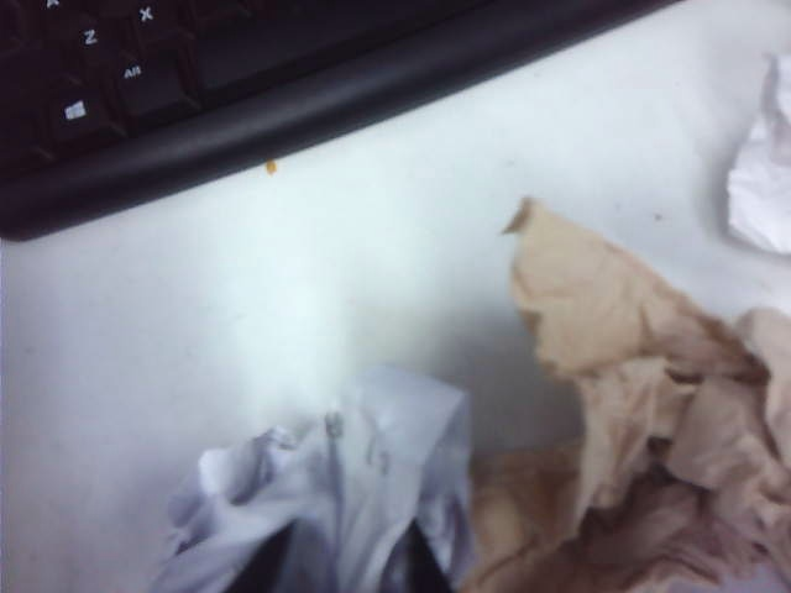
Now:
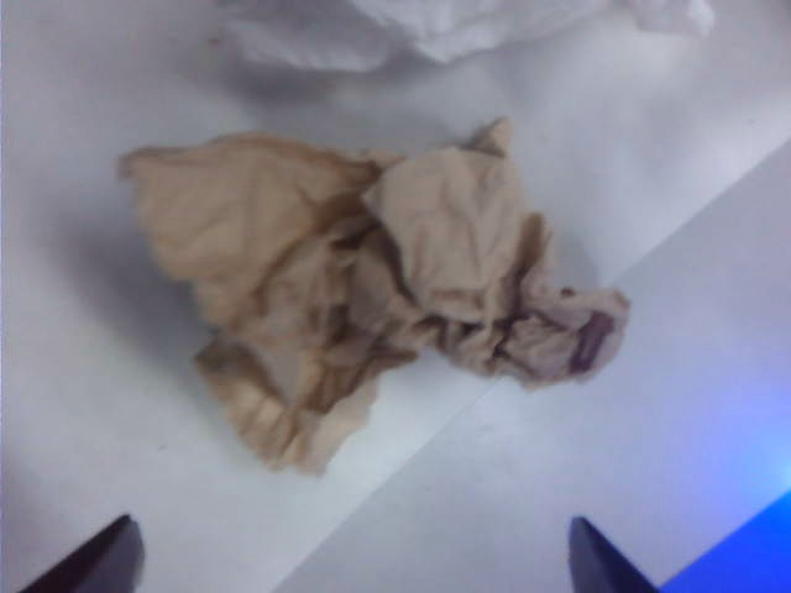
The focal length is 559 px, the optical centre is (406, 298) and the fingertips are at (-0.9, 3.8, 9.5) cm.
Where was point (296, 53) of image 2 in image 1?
[778, 233]
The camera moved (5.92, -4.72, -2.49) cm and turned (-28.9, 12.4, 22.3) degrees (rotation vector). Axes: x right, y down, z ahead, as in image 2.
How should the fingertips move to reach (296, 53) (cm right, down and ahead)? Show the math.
In image 1: (778, 233)
Lens distortion: small
Corrected for the turn = (778, 233) rotated by (28.9, -12.4, -22.3) degrees = (581, -215)
Shift in x = 581 − 296 = 285 px
Pixels from centre = 581 − 406 = 175 px
Depth = (focal length × move right − pixels from centre × move ahead) / shift = (559 × 5.92 − 175 × (-2.49)) / 285 = (3309.28 − (-435.75)) / 285 = 3745.03 / 285 = 13.1 cm
Right of the camera = (x − centre x) × depth / focal length = (296 − 406) × 13.1 / 559 = -2.6 cm
Down from the camera = (y − centre y) × depth / focal length = (53 − 298) × 13.1 / 559 = -5.7 cm
From the fingertips = (right, down, depth) − fingertips = (-2.6, -5.7, 13.1) − (-0.9, 3.8, 9.5) = (-1.7, -9.5, 3.6) cm
Is that point where the fingertips would close? no
